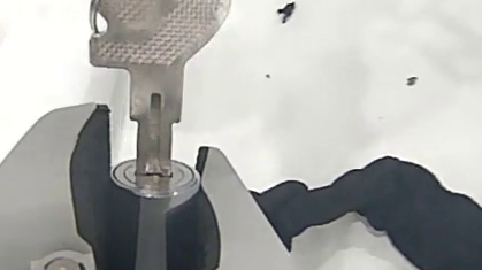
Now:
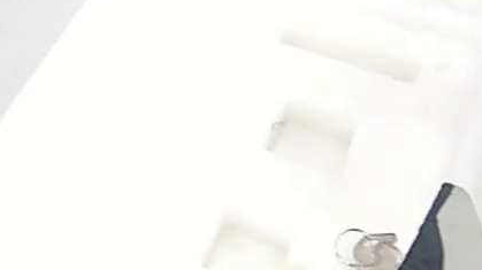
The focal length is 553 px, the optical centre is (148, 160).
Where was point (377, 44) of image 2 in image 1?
out of view
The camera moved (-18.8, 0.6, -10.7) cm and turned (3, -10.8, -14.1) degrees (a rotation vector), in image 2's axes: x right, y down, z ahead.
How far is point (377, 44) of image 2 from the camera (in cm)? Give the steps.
In image 1: out of view, so can't triangulate
Depth ≈ 39.2 cm
